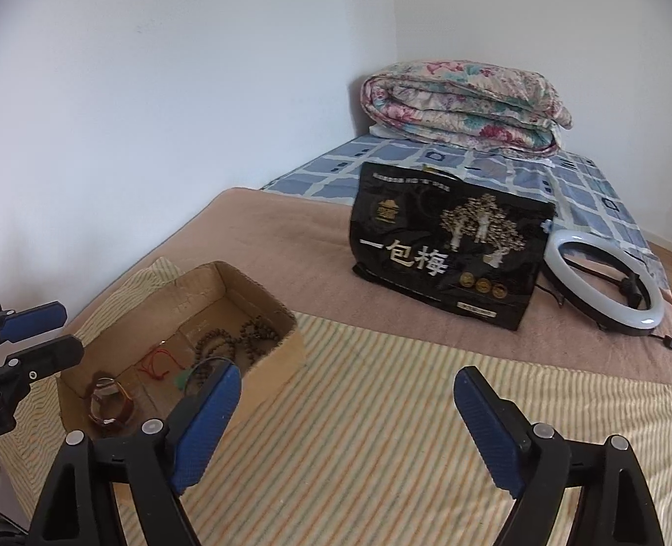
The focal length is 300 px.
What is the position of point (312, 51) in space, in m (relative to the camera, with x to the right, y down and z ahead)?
(-0.075, -0.679, 0.746)

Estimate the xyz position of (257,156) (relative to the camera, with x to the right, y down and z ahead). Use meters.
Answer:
(-0.202, -0.299, 0.719)

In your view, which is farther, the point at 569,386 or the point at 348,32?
the point at 348,32

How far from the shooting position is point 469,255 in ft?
1.031

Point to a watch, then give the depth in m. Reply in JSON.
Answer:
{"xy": [111, 403], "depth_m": 0.251}

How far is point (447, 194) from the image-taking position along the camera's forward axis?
1.011ft

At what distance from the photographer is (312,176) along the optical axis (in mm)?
777

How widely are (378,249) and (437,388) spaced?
18.2cm

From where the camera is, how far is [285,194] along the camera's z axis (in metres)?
0.689

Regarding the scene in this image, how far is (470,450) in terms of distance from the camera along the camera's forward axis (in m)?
0.211

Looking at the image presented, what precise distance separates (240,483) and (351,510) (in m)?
0.097

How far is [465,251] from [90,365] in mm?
456

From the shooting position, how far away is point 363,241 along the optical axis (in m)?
0.379

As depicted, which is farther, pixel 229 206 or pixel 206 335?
pixel 229 206

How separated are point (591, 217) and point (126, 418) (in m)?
0.964

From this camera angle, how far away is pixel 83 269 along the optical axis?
404mm

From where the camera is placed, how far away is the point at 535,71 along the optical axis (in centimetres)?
92.8

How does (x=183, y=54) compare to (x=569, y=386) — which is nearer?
(x=569, y=386)
